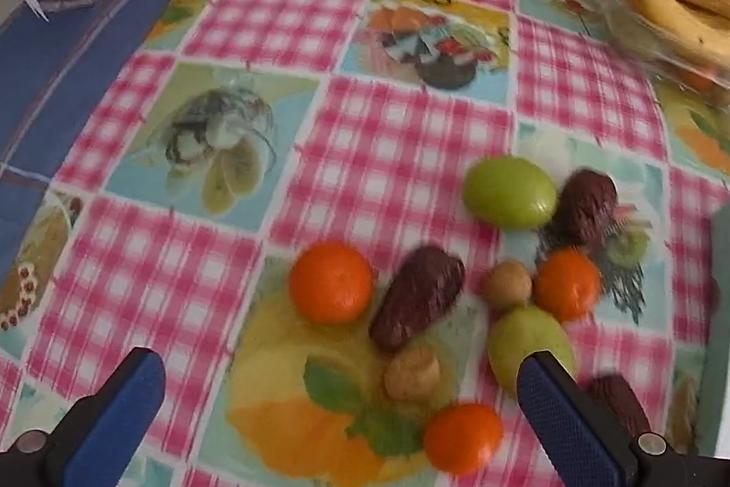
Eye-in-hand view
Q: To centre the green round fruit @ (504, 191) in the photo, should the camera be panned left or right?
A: right
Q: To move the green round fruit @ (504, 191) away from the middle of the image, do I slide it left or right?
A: right
